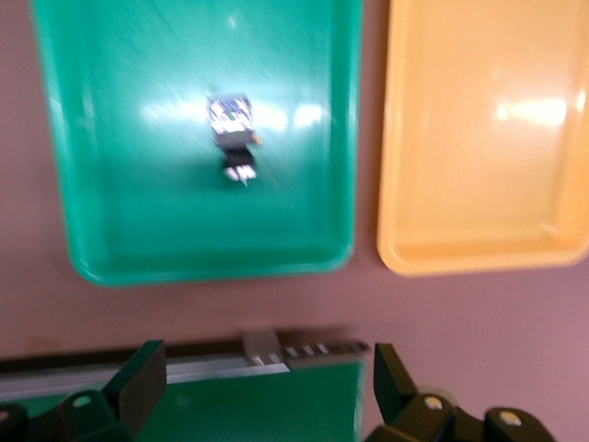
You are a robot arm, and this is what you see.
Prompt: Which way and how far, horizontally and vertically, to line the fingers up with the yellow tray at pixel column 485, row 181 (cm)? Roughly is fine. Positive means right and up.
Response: (+22, +8)

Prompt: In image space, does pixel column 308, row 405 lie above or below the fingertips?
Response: below

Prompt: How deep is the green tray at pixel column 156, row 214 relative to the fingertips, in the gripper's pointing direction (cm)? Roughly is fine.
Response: 17

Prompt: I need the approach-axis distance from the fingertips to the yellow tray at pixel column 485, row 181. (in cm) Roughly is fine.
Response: 23

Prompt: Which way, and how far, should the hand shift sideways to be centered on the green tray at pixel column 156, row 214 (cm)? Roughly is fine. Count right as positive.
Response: -12

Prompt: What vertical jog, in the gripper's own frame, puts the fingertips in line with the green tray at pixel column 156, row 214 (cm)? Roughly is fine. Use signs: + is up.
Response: +5

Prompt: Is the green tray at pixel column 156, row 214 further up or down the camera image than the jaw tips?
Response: up

